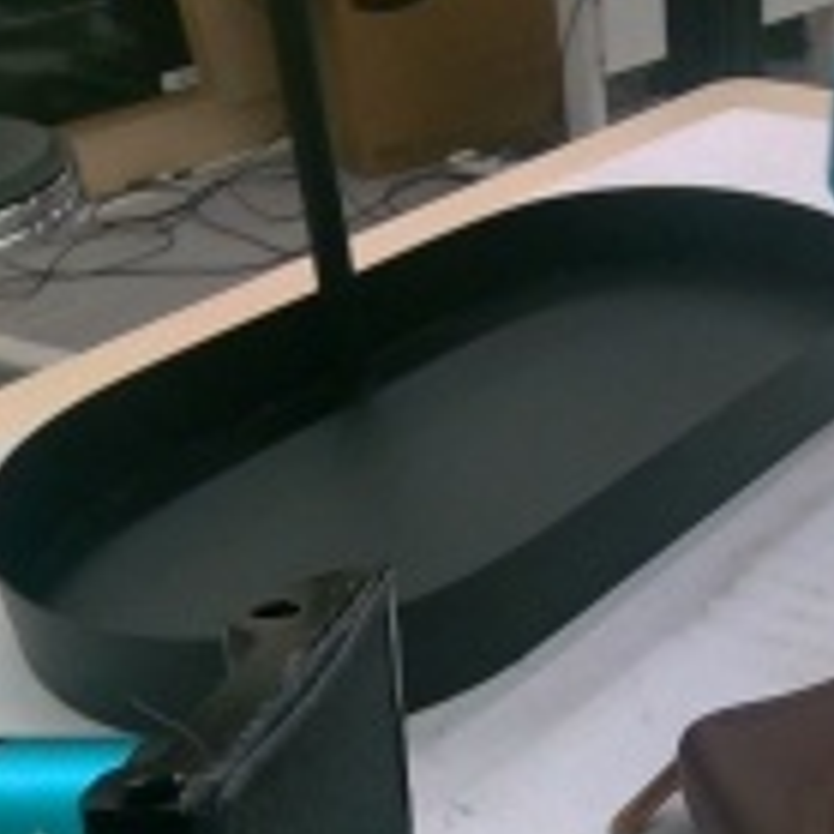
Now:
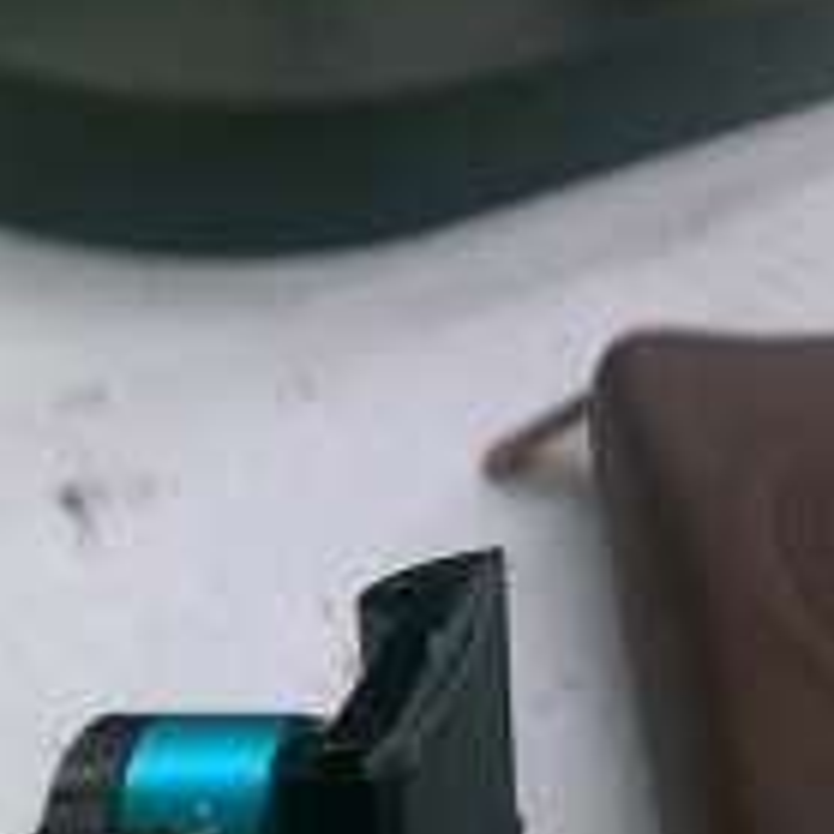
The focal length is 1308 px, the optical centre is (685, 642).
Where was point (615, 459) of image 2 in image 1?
[708, 817]
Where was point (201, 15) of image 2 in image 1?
[312, 518]
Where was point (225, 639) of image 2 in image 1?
out of view
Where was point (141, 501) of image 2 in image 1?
out of view
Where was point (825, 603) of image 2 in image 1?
out of view
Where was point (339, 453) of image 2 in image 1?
out of view
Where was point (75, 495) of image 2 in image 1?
out of view
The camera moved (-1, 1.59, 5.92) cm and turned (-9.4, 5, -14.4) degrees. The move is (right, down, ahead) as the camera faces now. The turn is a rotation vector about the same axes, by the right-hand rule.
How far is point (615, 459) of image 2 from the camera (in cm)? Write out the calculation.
In image 1: (708, 817)
Lens distortion: small
With the camera's turn undone = (708, 817) rotated by (9.4, -5, 14.4) degrees = (578, 590)
Parallax in y = 590 − 459 = 131 px
Pixels from centre = 590 − 642 = -52 px
Depth = (focal length × move down − pixels from centre × move ahead) / parallax = (1308 × 1.59 − (-52) × 5.92) / 131 = (2079.72 − (-307.84)) / 131 = 2387.56 / 131 = 18.2 cm
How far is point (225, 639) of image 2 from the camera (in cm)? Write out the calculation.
In image 1: out of view, so can't triangulate
Estimated depth ≈ 17.1 cm
